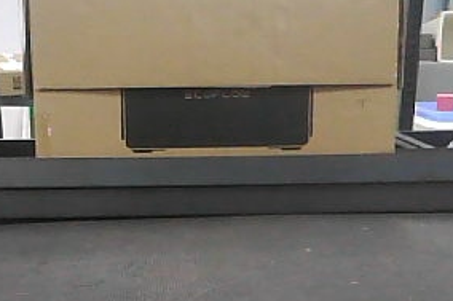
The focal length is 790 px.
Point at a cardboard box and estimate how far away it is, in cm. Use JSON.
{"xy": [168, 67], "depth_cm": 98.9}
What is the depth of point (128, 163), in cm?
99.0
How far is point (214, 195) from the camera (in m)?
1.010
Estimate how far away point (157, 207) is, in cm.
101.4
